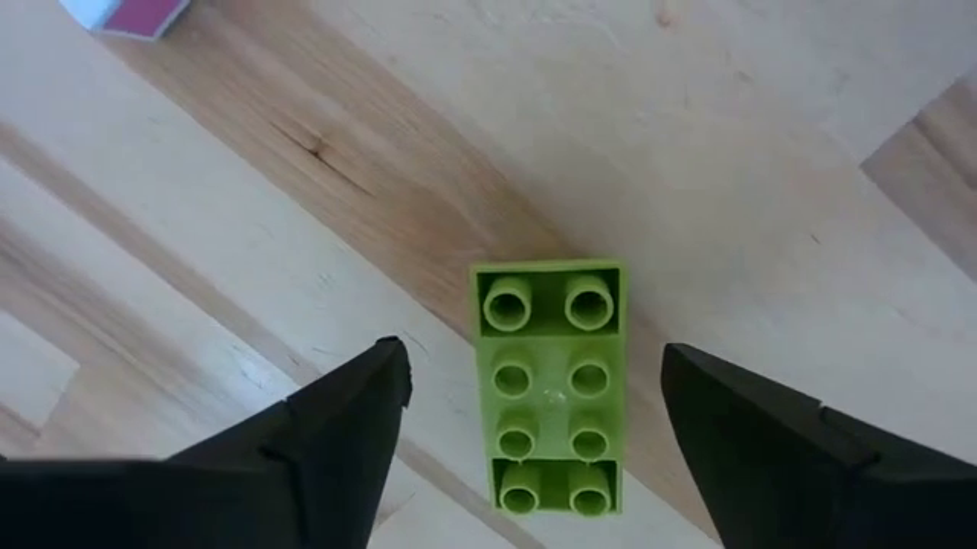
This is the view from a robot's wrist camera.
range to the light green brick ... 11 cm
